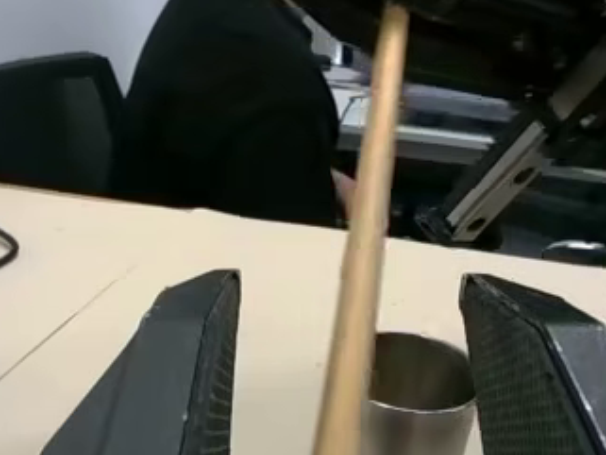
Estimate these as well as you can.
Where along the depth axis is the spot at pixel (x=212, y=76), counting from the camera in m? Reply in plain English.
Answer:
The distance from the camera to the spot at pixel (x=212, y=76) is 0.891 m.
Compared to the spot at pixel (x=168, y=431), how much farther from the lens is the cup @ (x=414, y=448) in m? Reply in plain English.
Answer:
Relative to the camera, the cup @ (x=414, y=448) is deeper than the spot at pixel (x=168, y=431) by 0.214 m.
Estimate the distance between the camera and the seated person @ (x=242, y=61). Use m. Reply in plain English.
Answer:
The seated person @ (x=242, y=61) is at a depth of 0.886 m.
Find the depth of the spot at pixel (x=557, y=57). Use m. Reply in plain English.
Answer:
The spot at pixel (x=557, y=57) has a depth from the camera of 0.175 m.
